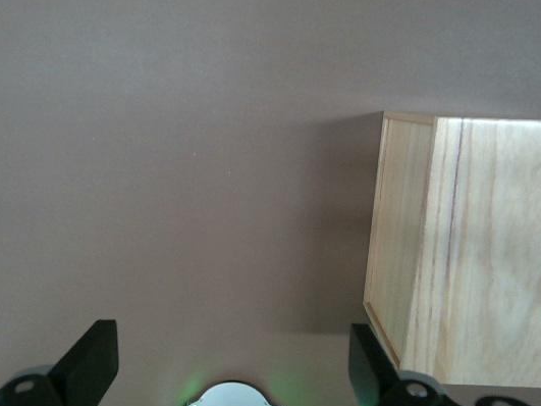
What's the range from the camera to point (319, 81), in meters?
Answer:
0.628
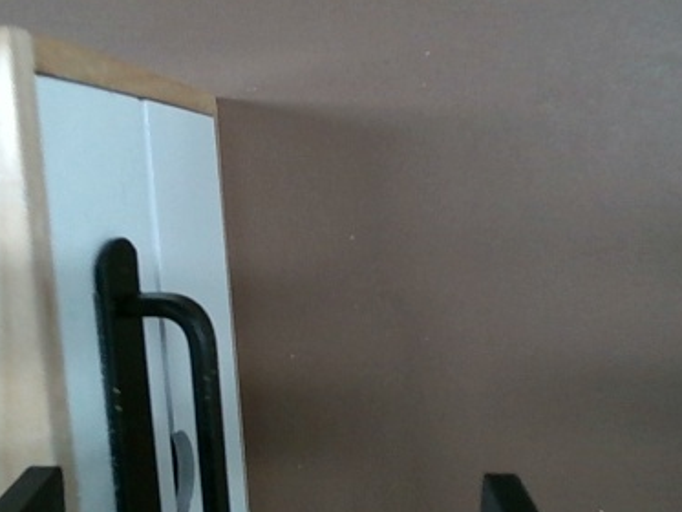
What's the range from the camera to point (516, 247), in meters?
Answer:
0.386
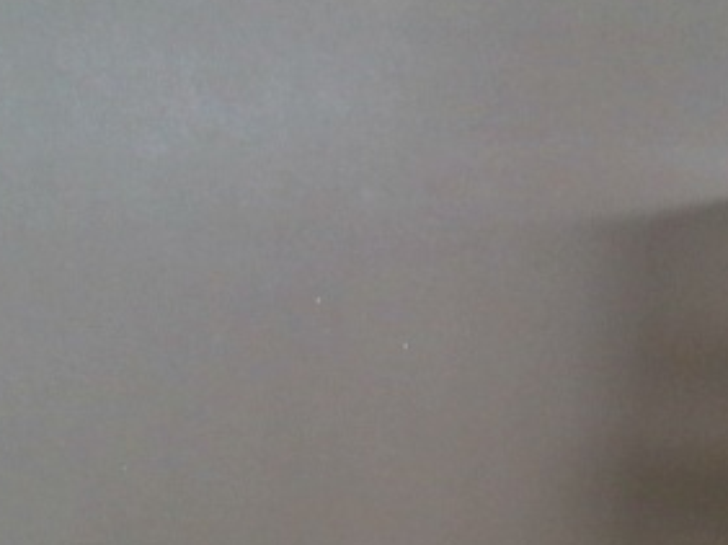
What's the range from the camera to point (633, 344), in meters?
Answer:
0.656
